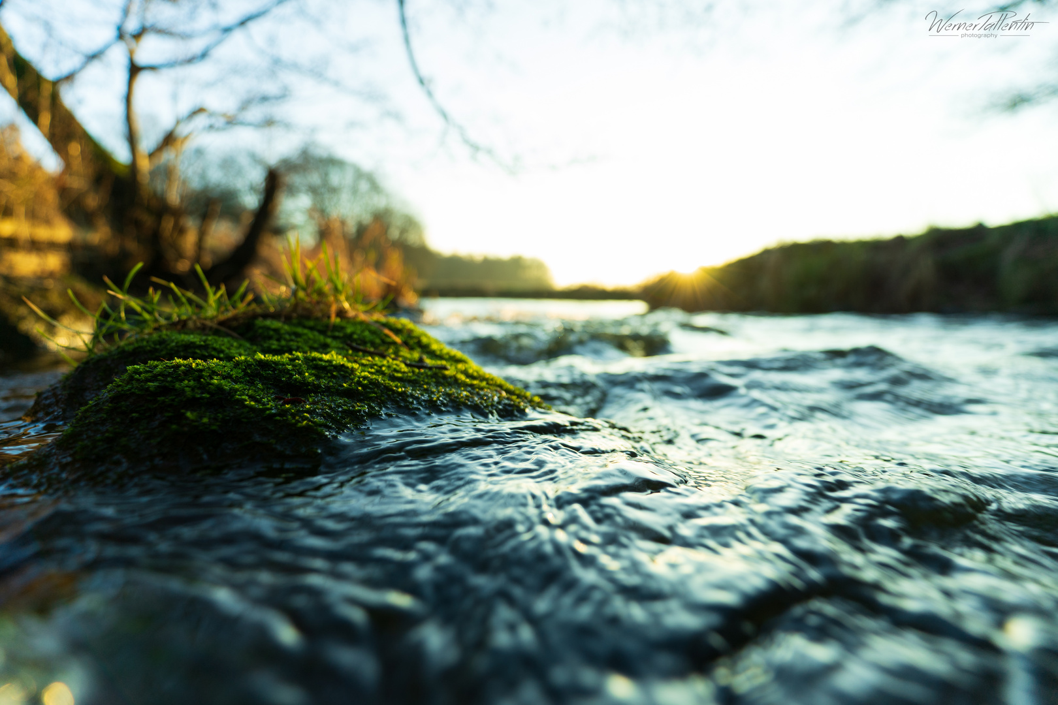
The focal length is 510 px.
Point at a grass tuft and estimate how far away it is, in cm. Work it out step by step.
Location: (220, 307)
Edge pixels: (39, 329), (388, 301)
Size in the image = √((388 − 39)² + (329 − 301)²) = 350 px
Real size ≈ 37.9 cm
Depth = focal length × real size ÷ size in the image = 510 × 37.9 ÷ 350 = 55.2 cm
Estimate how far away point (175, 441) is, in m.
0.33
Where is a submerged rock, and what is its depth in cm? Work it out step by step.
Location: (255, 394)
Edge pixels: (27, 416), (534, 399)
Size in the image = √((534 − 27)² + (416 − 399)²) = 507 px
Real size ≈ 39.2 cm
Depth = focal length × real size ÷ size in the image = 510 × 39.2 ÷ 507 = 39.4 cm
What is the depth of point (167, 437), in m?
0.33
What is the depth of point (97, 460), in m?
0.32
